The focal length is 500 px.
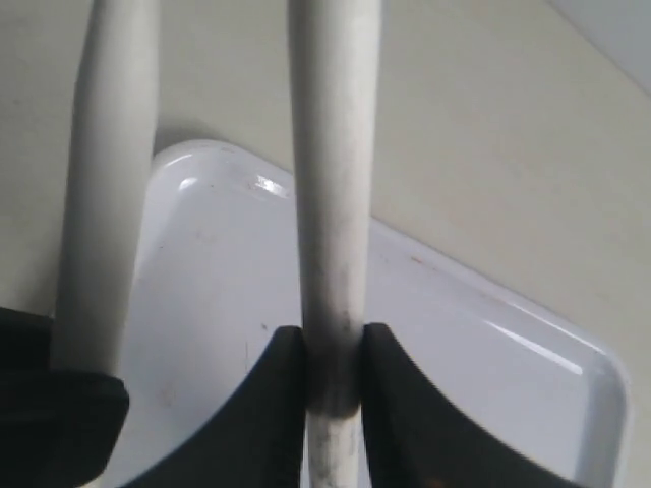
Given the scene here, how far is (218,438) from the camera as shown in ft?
0.240

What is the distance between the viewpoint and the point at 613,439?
0.243 meters

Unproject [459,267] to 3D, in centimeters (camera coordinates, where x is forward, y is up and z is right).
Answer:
(24.3, -2.1, 6.5)

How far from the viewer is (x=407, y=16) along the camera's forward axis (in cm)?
27.2

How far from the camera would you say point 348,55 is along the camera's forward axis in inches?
3.01

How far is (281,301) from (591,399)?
164mm

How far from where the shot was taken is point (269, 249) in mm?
214

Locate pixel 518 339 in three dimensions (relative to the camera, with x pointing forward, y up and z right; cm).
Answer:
(24.5, -5.5, 9.4)

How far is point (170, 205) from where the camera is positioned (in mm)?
203

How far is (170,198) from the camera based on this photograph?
203 mm

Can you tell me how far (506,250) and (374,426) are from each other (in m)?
0.189

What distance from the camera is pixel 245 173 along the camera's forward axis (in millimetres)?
217

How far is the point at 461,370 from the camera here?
23.2cm

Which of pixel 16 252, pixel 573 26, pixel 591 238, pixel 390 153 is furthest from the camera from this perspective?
pixel 573 26

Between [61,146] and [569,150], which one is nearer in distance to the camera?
[61,146]

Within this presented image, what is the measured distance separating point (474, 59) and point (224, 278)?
18.5 centimetres

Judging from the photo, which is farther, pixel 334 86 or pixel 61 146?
pixel 61 146

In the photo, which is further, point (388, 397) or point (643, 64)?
point (643, 64)

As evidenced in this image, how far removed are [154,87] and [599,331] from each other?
0.255 m

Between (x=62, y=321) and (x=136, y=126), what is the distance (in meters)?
0.047

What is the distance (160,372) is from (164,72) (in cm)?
12.7

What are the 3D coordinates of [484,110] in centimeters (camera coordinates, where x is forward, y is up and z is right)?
(27.6, 6.3, 8.8)

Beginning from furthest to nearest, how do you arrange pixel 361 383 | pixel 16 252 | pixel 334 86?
pixel 16 252, pixel 361 383, pixel 334 86
